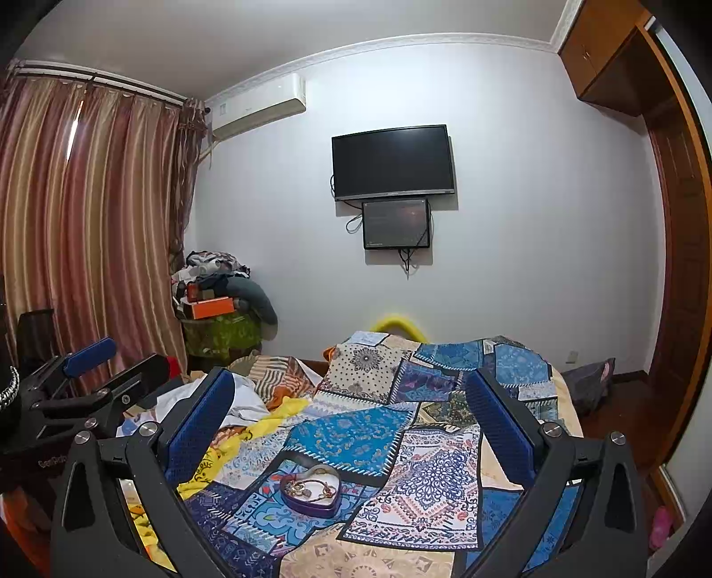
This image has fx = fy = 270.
what depth is the spot at pixel x=235, y=367 at
Reply in plain English. The z-distance from the camera to the spot at pixel x=235, y=367 is 1.28 m.
How do the bedspread at pixel x=427, y=471 and the spot at pixel x=324, y=275 compare, which is closer to the camera? Reply in plain English. Weighing the bedspread at pixel x=427, y=471 against the spot at pixel x=324, y=275 for camera distance, the nearer is the bedspread at pixel x=427, y=471.
camera to the spot at pixel x=178, y=107 distance pls
Reply in plain English. From the viewpoint of this photo, the spot at pixel x=178, y=107 is 1.75 m away.
depth of the spot at pixel x=180, y=311
Reply in plain English. The depth of the spot at pixel x=180, y=311 is 1.65 m.
Which is nearer to the camera, would you say: the spot at pixel x=483, y=398 or the spot at pixel x=252, y=358? Reply in plain English. Depth-wise, of the spot at pixel x=483, y=398 and the spot at pixel x=252, y=358, the nearer is the spot at pixel x=483, y=398.
Find the depth of the spot at pixel x=505, y=483. Reply in plain English. From the lens, the spot at pixel x=505, y=483 is about 0.30 m away.
